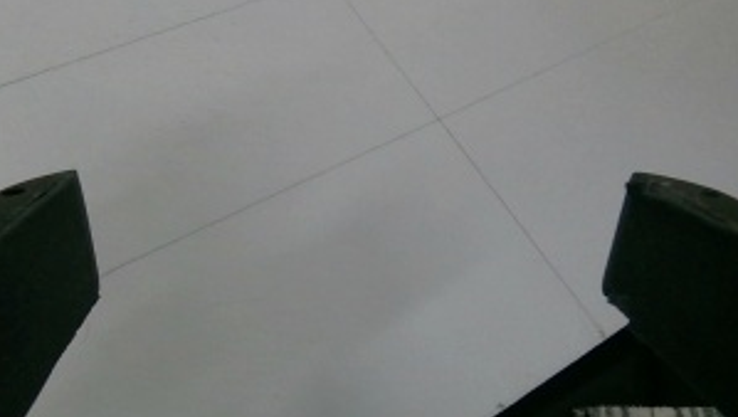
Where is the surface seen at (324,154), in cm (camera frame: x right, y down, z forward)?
(-1.8, -2.2, 21.6)

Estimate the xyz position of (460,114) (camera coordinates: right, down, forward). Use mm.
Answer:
(38, -40, 239)

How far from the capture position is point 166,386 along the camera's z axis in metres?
0.163

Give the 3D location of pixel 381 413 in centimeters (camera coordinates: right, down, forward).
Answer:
(0.4, 6.7, 17.3)

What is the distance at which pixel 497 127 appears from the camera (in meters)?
0.239

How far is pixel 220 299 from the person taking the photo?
180 mm

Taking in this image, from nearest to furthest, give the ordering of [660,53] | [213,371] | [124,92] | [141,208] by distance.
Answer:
1. [213,371]
2. [141,208]
3. [124,92]
4. [660,53]

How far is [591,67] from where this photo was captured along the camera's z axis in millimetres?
267

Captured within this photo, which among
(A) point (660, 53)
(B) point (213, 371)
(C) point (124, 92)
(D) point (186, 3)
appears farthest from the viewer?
(A) point (660, 53)

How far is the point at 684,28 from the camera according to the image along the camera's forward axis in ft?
0.958

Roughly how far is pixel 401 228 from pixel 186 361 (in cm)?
9.2

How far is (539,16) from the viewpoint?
27.7 cm

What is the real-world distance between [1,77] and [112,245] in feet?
0.293

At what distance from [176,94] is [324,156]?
0.066 metres

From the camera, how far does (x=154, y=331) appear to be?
17.0 centimetres

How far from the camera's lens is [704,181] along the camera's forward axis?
0.247 meters

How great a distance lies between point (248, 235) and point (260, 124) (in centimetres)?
5.0

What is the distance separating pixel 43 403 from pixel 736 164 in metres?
0.293

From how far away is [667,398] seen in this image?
0.195 m

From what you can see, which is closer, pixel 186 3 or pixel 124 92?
pixel 124 92

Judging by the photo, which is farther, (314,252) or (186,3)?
(186,3)

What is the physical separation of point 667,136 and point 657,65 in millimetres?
43
